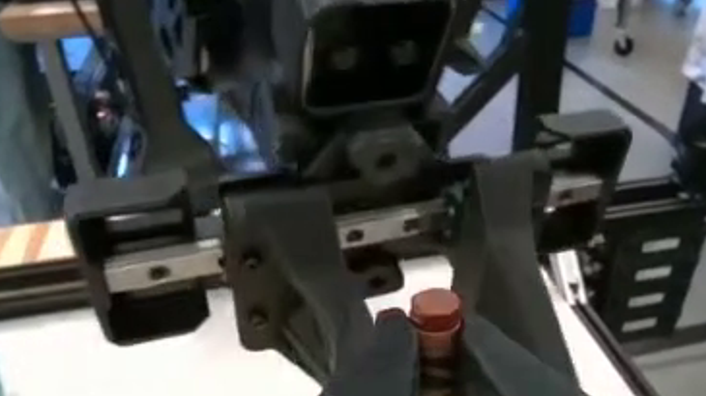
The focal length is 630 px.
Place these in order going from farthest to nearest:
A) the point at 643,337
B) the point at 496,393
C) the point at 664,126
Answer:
the point at 664,126, the point at 643,337, the point at 496,393

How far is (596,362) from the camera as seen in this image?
0.541 meters

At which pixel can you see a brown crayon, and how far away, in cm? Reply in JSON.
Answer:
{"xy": [432, 327], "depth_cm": 9.8}

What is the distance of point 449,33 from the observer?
0.197m

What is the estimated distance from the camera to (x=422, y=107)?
0.216 metres

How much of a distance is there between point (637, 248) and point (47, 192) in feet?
6.372

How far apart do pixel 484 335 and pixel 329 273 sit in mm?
87

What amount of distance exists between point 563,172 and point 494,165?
0.153 feet

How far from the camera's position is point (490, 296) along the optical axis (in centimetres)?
18.4

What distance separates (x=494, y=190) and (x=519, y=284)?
3.5cm

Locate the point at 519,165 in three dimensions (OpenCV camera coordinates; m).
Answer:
(0.055, -0.011, 0.205)

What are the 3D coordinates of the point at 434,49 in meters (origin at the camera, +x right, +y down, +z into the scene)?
(0.026, -0.047, 0.200)

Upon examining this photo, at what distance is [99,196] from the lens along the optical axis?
7.16 inches

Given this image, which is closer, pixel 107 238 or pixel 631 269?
pixel 107 238

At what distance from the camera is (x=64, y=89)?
5.886 ft

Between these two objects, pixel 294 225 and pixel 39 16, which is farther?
pixel 39 16

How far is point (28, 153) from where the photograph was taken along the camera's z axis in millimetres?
2021

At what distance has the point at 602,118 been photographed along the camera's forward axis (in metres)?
0.227
